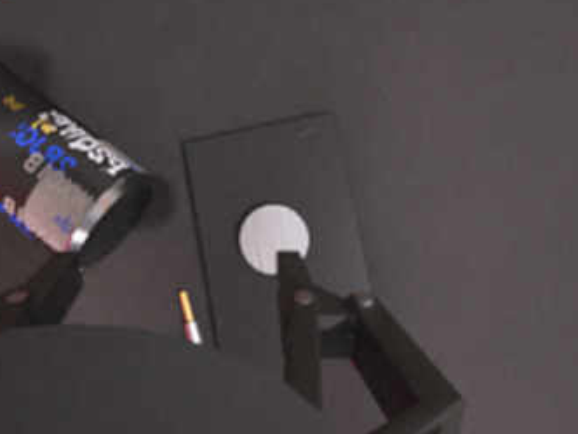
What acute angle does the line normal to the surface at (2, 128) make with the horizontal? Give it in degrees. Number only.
69
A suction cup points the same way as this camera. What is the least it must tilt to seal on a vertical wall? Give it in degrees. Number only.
86
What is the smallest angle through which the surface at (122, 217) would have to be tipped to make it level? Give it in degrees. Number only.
90
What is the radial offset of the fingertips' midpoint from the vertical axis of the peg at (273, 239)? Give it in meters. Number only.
0.017
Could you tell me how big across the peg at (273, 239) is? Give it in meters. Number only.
0.038
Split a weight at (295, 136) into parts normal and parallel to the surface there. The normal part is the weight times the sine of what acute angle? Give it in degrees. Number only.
90
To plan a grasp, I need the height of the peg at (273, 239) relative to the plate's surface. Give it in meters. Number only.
0.008
